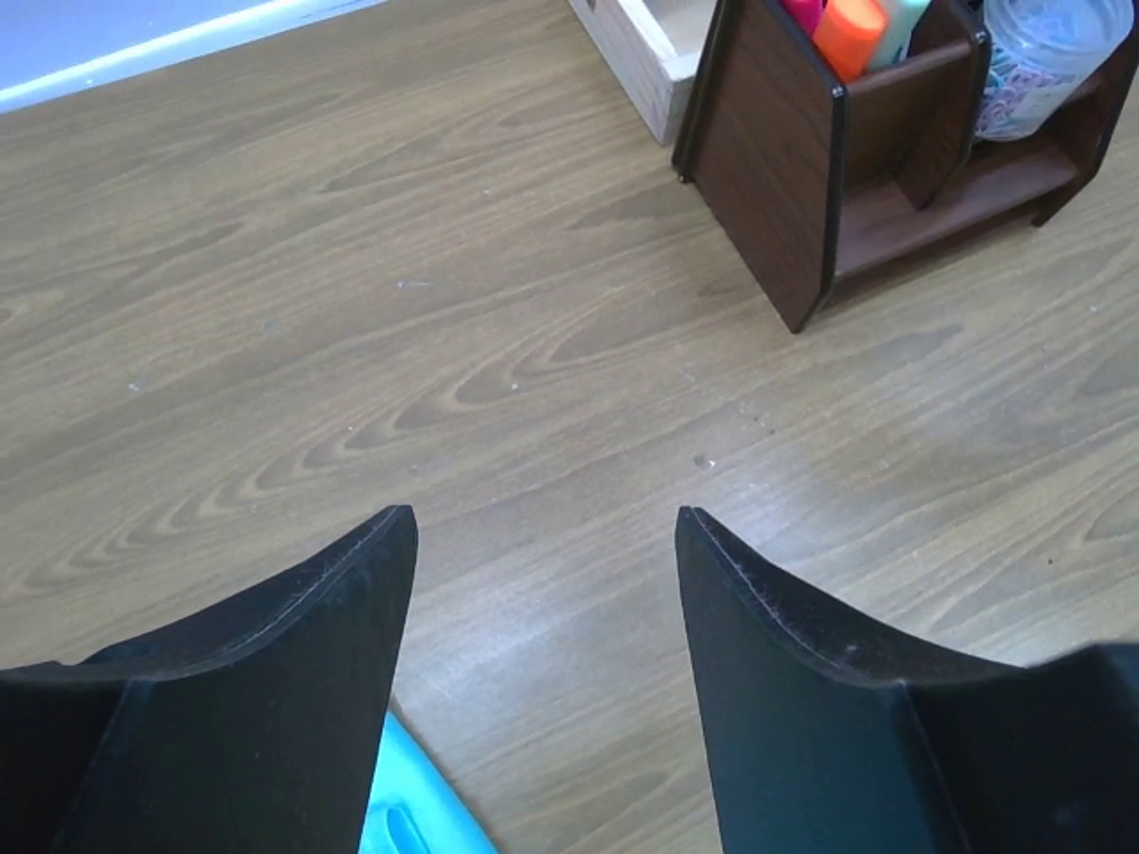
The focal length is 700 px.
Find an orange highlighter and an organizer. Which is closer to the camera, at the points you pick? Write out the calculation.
Orange highlighter: pixel (844, 34), depth ≈ 28.2 cm
Organizer: pixel (832, 182), depth ≈ 31.3 cm
Comparison: 28.2 < 31.3
Closer: orange highlighter
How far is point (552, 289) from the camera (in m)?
0.41
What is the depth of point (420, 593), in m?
0.34
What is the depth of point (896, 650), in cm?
7.4
